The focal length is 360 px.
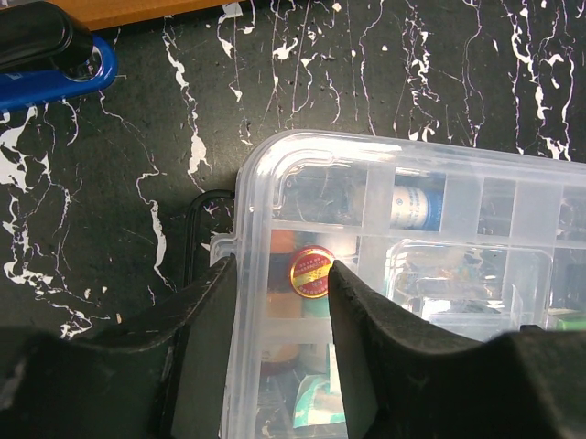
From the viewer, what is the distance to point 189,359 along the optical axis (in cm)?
7.6

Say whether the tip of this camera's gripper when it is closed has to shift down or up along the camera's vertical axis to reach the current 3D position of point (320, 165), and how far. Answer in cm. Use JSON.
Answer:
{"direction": "up", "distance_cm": 4.1}

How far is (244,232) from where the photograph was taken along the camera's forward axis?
0.142m

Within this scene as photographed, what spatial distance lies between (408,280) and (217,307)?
9.2 cm

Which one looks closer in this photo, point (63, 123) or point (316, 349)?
point (316, 349)

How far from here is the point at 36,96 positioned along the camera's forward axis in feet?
0.759

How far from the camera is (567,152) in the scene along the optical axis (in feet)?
1.067

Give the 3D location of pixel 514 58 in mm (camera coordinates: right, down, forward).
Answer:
(196, -141, 305)

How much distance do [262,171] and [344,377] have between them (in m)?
0.079

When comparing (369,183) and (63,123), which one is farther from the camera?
(63,123)

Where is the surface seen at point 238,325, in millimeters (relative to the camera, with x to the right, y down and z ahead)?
(-19, 42, 145)

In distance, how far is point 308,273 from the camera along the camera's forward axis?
0.146 meters

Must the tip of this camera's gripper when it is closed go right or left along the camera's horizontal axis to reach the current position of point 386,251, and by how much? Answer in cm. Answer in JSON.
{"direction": "right", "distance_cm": 4.5}

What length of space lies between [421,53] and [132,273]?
283 millimetres

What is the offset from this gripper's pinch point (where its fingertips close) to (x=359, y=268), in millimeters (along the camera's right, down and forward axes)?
(32, 1, 2)

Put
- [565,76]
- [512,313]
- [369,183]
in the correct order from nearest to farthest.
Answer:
[369,183] < [512,313] < [565,76]

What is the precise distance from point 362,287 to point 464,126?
253 millimetres

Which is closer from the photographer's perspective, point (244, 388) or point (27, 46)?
point (244, 388)

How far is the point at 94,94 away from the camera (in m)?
0.244

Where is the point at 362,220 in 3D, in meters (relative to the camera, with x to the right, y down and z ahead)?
(0.031, 0.000, 0.148)

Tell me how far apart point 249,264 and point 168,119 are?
0.524ft

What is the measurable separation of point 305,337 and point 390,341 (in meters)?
0.089

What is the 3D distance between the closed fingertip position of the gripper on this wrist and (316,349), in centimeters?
3.9

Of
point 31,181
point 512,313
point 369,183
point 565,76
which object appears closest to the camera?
point 369,183

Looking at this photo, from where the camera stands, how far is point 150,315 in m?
0.087

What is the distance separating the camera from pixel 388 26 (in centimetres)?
28.1

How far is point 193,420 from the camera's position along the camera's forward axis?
8.1 cm
